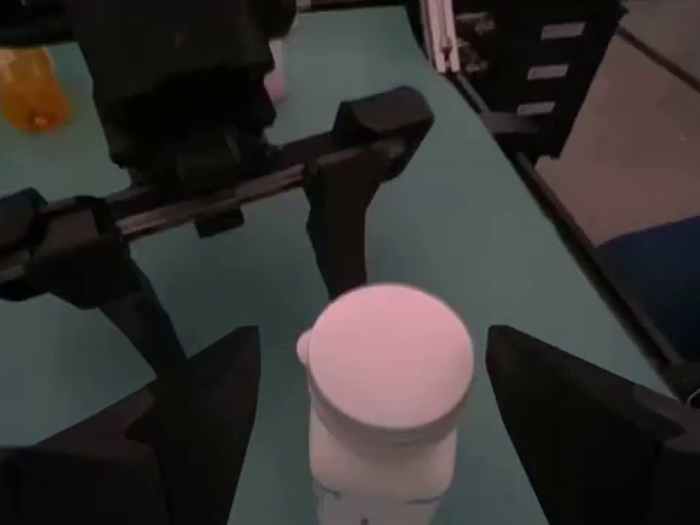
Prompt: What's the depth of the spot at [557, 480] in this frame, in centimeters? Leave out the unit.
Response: 8.0

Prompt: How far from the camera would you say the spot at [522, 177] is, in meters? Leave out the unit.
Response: 0.293

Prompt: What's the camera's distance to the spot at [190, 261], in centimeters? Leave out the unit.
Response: 23.6

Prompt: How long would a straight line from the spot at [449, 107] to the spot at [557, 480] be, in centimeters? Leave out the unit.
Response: 29.2

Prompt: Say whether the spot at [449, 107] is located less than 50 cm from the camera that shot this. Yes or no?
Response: Yes.

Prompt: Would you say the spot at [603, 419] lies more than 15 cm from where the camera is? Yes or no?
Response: No.

